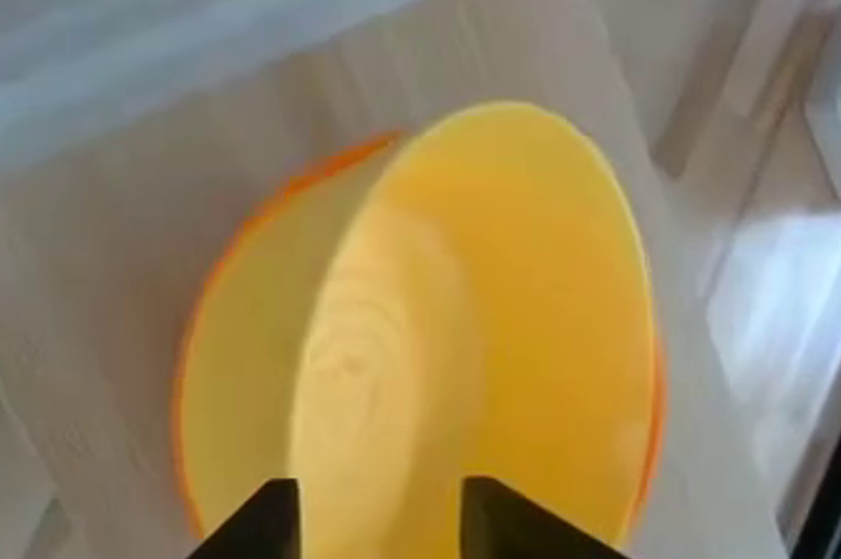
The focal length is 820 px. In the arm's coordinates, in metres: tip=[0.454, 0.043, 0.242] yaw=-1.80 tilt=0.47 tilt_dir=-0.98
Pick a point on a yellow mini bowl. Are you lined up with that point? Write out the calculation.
Yellow mini bowl: pixel (421, 351)
Where the gripper would land: (156, 418)
Offset right in the picture ≈ 0.043 m
Offset up in the picture ≈ 0.026 m
Picture right, in the arm's axes = (cos(yaw), sin(yaw)) = (cos(-1.80), sin(-1.80)) = (-0.227, -0.974)
Picture up, in the arm's axes = (-sin(yaw), cos(yaw)) = (0.974, -0.227)
Move = offset right × picture right + offset up × picture up = 0.043 × (-0.227, -0.974) + 0.026 × (0.974, -0.227) = (0.016, -0.048) m
New position = tip + move = (0.454, 0.043) + (0.016, -0.048) = (0.470, -0.005) m
Distance to move = √(0.016² + (-0.048)²) = 0.051 m
Lined up (within 0.02 m)? 0.051 ≥ 0.02, so no
